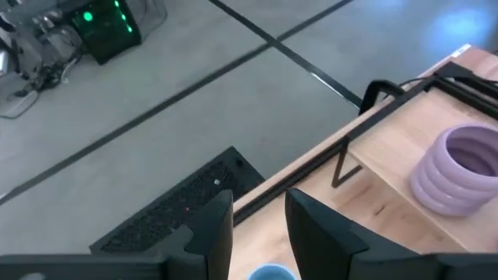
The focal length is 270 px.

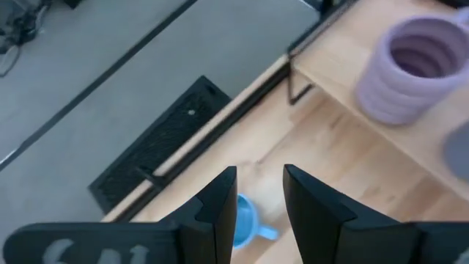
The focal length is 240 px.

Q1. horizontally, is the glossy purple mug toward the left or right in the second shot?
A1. Right

